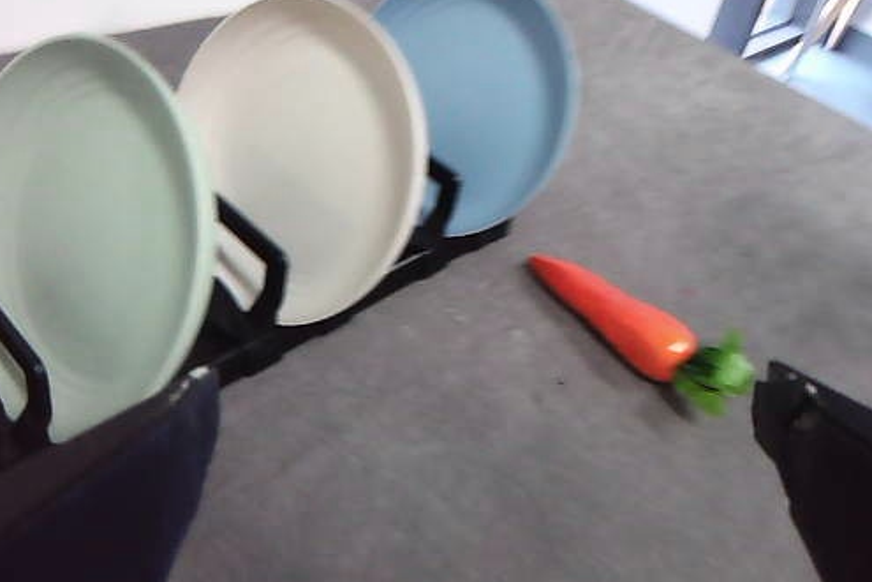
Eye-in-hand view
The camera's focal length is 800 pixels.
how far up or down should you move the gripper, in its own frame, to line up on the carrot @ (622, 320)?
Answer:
The gripper should go 17.8 cm down.
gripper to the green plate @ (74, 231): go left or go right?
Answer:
Left, I think.
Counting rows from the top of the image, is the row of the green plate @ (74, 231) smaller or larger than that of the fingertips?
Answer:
The row number is smaller for the green plate @ (74, 231).
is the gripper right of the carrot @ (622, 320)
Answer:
No
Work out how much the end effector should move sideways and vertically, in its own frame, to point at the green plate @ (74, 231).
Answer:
Move 22.1 cm left and 7.8 cm down.
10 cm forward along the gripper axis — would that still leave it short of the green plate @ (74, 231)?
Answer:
Yes
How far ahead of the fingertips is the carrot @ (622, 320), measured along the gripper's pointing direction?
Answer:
Around 37.8 cm forward.
